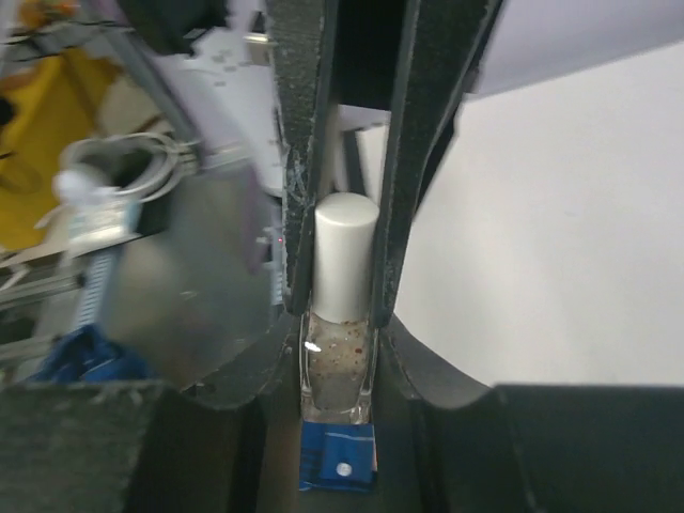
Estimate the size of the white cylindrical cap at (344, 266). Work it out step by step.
Physical size ≈ 3.2 cm
Endpoints: (342, 322), (348, 192)
Apparent size = √((348 - 342)² + (322 - 192)²) = 130 px
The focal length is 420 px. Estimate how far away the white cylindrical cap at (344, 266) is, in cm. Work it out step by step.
Distance = focal length · physical size / apparent size = 420 · 3.2 / 130 = 10.3 cm
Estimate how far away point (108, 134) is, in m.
2.551
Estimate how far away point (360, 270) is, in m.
0.099
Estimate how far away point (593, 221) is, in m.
0.554
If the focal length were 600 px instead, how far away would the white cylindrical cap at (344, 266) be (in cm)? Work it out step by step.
Distance = focal length · physical size / apparent size = 600 · 3.2 / 130 = 14.8 cm
